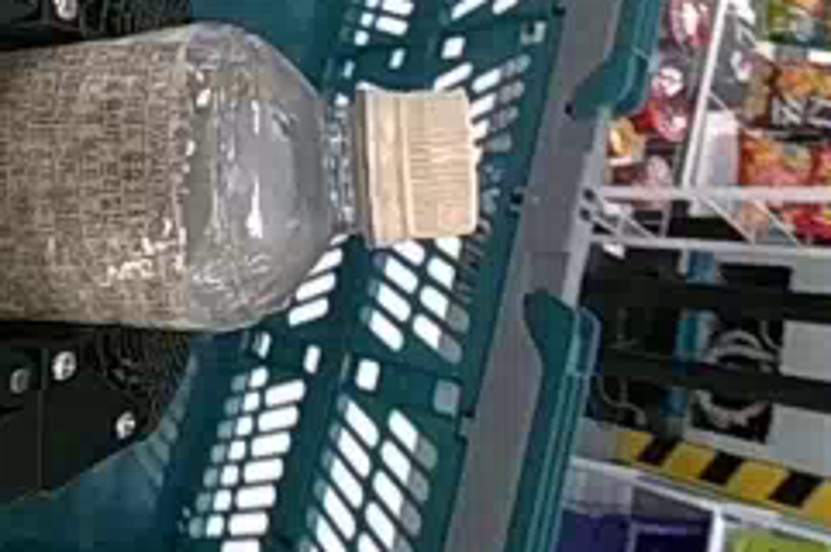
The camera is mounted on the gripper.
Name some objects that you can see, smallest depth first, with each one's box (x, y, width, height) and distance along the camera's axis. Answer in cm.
red snack bag: [738, 131, 76, 104], 124.2 cm
red snack bag: [631, 93, 59, 48], 142.2 cm
red snack bag: [614, 155, 58, 55], 142.7 cm

